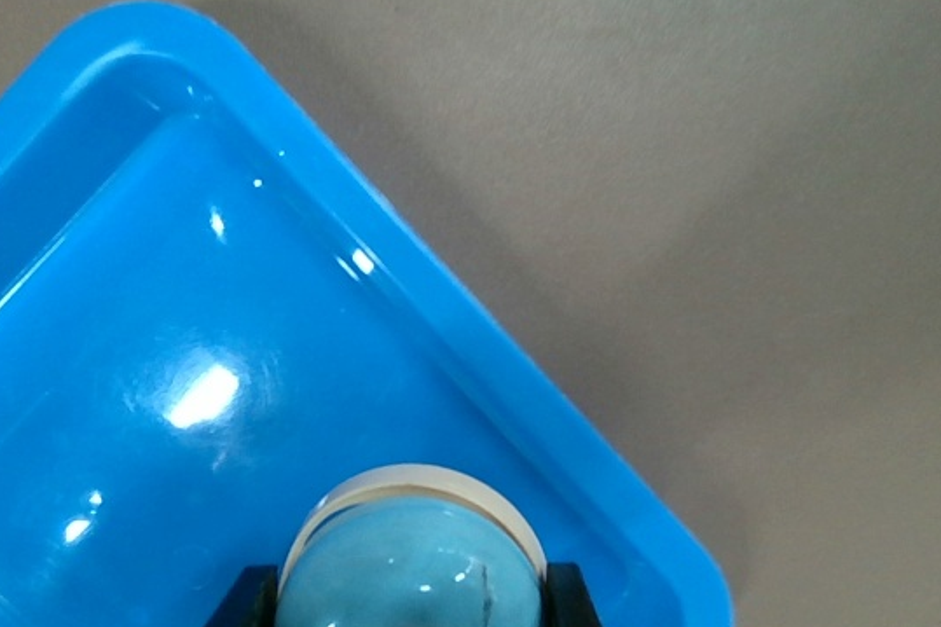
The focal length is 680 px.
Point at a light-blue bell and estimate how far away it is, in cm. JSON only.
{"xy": [409, 626], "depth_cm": 12.5}
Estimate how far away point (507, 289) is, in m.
0.216
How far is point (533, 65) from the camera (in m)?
0.205
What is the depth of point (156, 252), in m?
0.214
